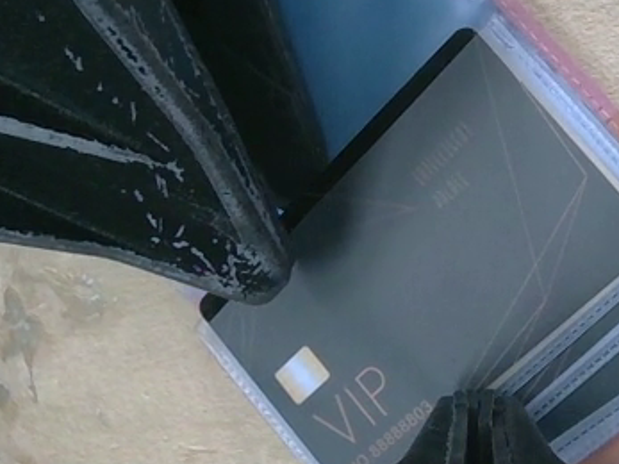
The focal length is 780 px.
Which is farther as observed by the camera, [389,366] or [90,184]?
[389,366]

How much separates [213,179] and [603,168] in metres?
0.071

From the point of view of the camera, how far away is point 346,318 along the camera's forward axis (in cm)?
16.3

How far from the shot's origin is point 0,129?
0.417ft

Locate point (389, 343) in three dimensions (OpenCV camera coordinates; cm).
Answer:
(1.7, 2.3, 16.0)

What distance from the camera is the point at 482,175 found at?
0.487 ft

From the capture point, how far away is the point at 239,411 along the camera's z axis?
19.6cm

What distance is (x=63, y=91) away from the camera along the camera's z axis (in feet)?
0.403

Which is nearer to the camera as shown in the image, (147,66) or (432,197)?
(147,66)

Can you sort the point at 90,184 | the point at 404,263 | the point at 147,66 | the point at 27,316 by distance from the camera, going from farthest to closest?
the point at 27,316 → the point at 404,263 → the point at 90,184 → the point at 147,66

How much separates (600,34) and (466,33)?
26 mm

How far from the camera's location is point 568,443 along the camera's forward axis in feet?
0.492

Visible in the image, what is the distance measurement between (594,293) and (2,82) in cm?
10.4

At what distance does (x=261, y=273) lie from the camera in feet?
0.474

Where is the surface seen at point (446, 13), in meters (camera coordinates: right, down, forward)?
(0.027, -0.043, 0.150)

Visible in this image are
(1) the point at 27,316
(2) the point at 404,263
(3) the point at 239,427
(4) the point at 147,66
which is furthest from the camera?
(1) the point at 27,316

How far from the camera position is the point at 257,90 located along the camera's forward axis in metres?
0.147

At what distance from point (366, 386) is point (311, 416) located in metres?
0.015

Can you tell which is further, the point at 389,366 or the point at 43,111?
the point at 389,366

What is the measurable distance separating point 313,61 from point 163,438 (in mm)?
105

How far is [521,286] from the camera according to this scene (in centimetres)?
14.8

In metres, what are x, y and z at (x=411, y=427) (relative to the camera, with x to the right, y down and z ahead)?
(0.021, 0.041, 0.160)
